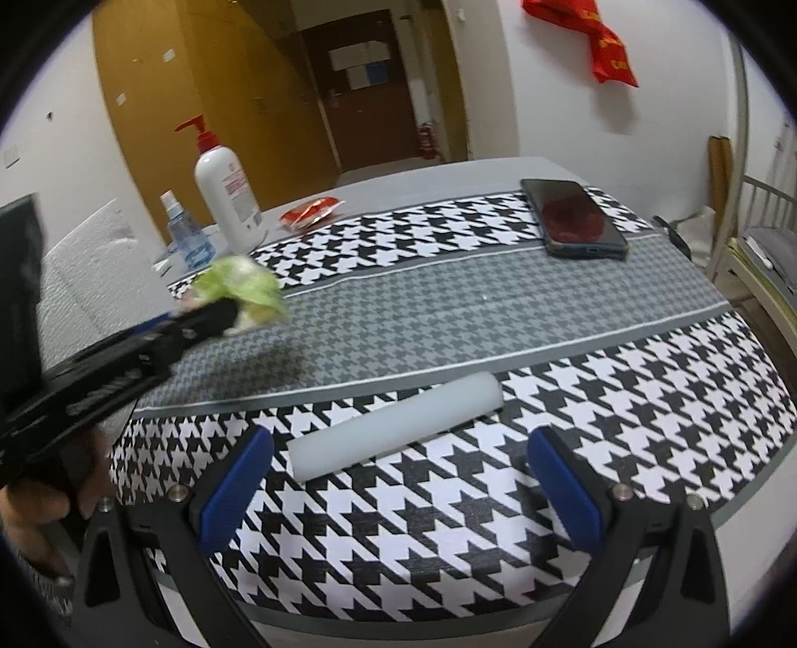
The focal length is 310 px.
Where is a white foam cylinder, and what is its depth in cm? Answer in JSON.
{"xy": [388, 428], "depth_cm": 13.7}
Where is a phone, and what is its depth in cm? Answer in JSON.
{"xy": [577, 228], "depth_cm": 22.0}
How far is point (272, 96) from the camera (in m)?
1.531
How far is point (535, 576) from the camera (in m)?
0.085
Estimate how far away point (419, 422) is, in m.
0.137
